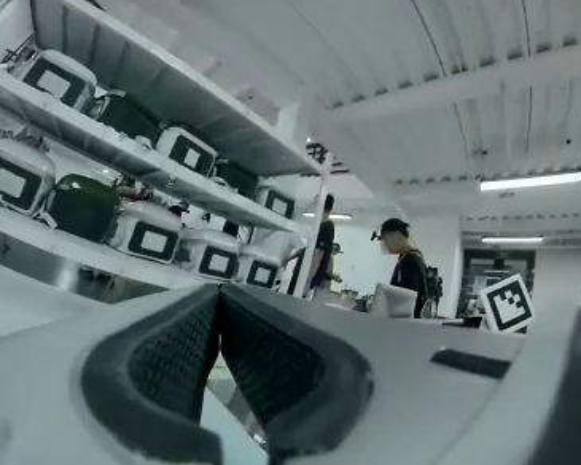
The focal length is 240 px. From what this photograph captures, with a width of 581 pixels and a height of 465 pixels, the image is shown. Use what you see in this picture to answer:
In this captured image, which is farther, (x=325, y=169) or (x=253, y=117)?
(x=325, y=169)

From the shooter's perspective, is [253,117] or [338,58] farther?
[338,58]

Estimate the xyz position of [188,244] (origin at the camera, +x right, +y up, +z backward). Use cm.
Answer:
(-51.1, -7.9, -117.1)

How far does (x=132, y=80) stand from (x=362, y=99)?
217.6cm

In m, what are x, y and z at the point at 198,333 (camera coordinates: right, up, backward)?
(-0.036, -0.045, -0.098)

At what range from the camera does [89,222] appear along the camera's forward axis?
2.514 ft

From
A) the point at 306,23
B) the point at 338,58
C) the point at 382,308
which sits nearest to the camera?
the point at 382,308

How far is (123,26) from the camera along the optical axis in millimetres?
536

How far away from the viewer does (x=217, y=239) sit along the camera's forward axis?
1.23 m

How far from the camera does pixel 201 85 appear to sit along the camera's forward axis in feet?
2.82

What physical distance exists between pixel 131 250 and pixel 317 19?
2.00 metres

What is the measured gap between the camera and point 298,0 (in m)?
1.24

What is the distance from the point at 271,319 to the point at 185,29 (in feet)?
6.73

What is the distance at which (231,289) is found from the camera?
0.368 feet

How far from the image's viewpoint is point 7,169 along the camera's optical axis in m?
0.45

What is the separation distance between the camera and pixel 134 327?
0.07 metres

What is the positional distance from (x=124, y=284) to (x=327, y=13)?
369.5cm

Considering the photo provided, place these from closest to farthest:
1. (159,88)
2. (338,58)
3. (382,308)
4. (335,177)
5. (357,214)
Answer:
(382,308) < (159,88) < (338,58) < (335,177) < (357,214)

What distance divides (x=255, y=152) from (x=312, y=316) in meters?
1.55

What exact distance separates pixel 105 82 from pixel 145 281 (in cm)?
115.9

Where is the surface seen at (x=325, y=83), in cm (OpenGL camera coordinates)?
(42.2, 142.3, -212.0)

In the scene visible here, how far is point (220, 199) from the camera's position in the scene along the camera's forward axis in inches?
40.71

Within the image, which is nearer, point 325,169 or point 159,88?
point 159,88
